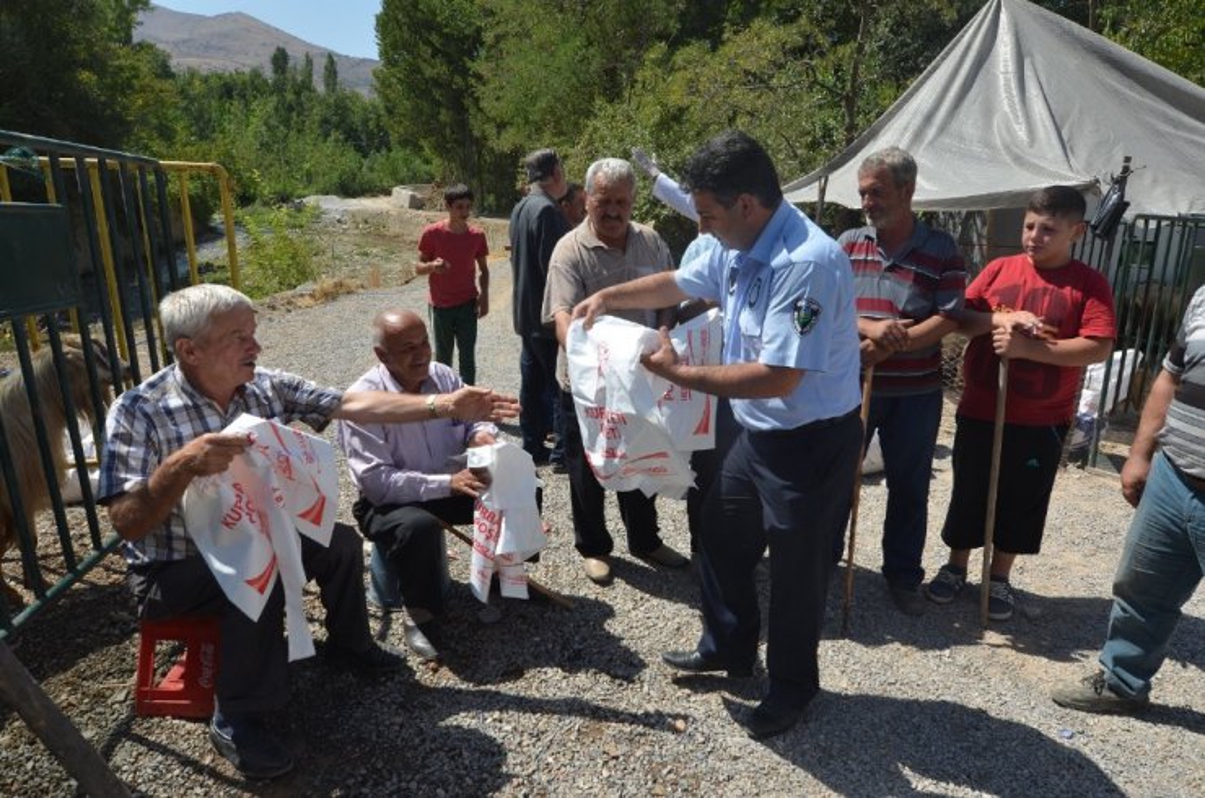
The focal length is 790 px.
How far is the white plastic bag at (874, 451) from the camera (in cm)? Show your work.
Edges: (872, 435), (880, 474)
Actual size ≈ 26.7 cm
Size in the image = sqrt((880 - 872)^2 + (474 - 435)^2) = 40 px
Distance from the camera = focal length * actual size / size in the image = 790 * 26.7 / 40 = 527.3 cm
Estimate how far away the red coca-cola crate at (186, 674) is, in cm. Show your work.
Edges: (176, 619), (176, 718)
Actual size ≈ 33.6 cm
Size in the image = 718 - 619 = 99 px
Distance from the camera = focal length * actual size / size in the image = 790 * 33.6 / 99 = 268.1 cm
